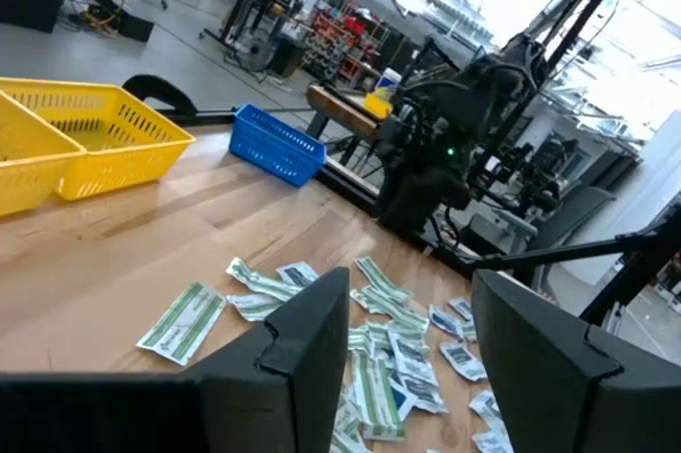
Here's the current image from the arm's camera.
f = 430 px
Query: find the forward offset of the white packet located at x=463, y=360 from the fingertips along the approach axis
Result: 31.3 centimeters.
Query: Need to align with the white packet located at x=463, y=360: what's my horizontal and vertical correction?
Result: 9.3 centimeters right, then 26.8 centimeters down.
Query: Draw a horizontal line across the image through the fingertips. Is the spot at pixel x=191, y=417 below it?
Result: Yes.
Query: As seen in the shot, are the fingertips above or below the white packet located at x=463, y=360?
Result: Above.
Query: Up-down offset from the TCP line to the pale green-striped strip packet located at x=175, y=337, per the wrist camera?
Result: 12.7 centimeters down.
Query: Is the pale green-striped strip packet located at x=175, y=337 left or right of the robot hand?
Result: Left.
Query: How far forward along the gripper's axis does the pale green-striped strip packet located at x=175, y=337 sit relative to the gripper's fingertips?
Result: 15.8 centimeters.
